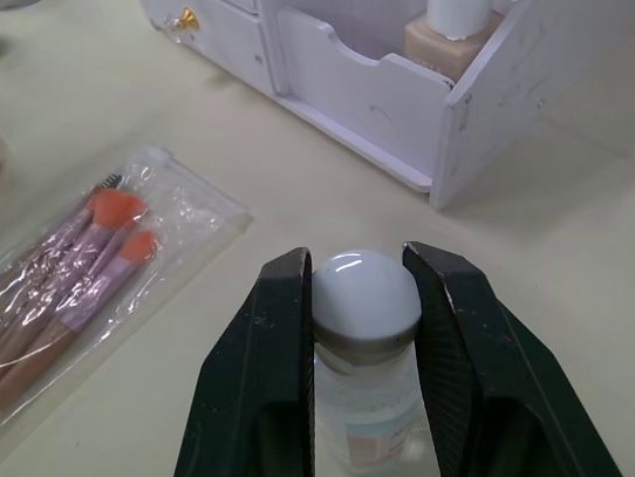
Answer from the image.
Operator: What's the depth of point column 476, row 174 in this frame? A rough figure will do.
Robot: About 23 centimeters from the camera.
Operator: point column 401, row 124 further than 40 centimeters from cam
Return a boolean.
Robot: false
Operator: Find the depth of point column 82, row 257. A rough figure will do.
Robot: Point column 82, row 257 sits about 22 centimeters away.
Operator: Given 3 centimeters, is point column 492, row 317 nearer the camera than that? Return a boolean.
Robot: false
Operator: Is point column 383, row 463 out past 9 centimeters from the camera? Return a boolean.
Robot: true
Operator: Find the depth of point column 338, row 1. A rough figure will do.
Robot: 24 centimeters from the camera.
